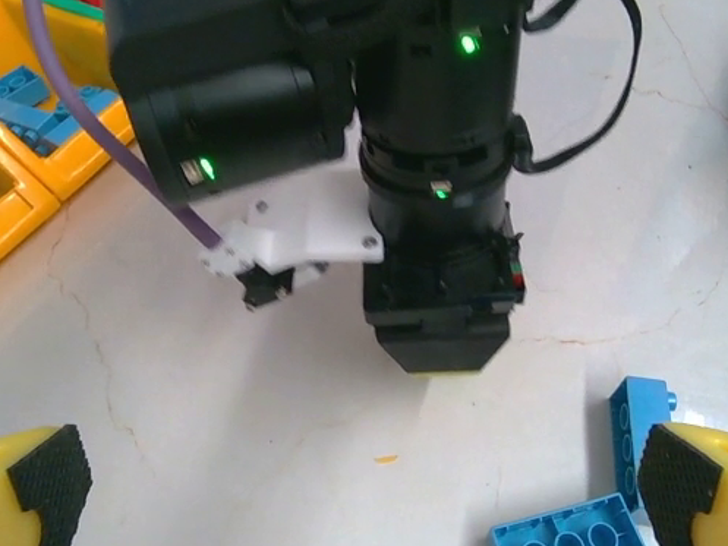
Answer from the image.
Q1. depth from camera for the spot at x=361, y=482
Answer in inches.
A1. 12.0

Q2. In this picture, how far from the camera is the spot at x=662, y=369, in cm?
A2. 33.0

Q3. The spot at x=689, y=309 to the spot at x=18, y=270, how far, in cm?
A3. 43.9

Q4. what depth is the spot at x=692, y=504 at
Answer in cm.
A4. 8.3

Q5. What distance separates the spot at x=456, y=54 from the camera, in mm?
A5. 161

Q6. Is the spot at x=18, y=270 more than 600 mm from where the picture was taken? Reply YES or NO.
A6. NO

